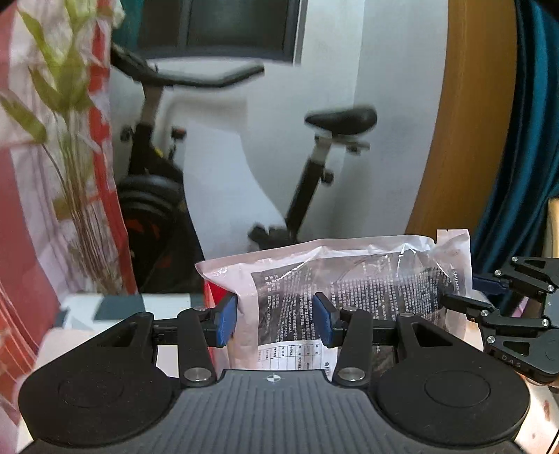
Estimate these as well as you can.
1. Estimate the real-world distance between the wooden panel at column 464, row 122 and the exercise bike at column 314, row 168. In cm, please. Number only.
51.5
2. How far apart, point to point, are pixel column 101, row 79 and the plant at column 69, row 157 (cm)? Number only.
23.0
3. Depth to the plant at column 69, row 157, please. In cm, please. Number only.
39.4
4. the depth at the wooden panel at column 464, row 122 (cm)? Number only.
51.6
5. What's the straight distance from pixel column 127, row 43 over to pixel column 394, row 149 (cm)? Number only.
124.3
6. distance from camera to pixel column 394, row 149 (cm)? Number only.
78.3
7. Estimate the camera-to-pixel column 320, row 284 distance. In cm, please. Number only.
16.3
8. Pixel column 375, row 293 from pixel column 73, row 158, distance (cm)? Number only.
57.9
